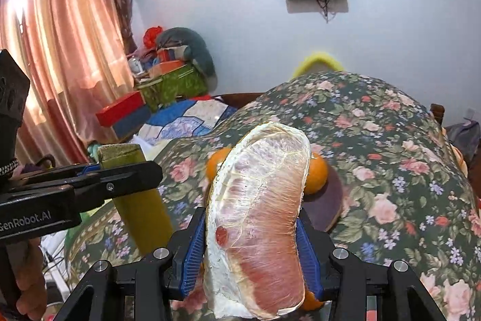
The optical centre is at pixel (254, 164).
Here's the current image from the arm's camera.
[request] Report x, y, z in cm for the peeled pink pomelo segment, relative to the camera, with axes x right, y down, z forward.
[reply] 0.3, 5.5, 9.1
